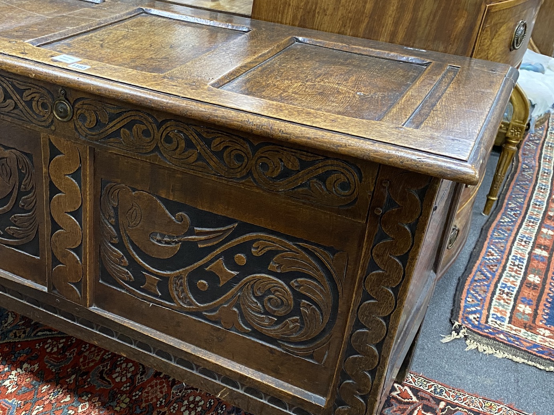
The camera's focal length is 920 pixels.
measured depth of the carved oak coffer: 1.37 m
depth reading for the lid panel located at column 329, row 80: 1.41 m
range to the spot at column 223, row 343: 1.43 m
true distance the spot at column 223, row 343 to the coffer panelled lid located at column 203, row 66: 0.43 m
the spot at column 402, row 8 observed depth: 1.62 m
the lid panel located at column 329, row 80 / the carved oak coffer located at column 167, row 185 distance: 0.30 m
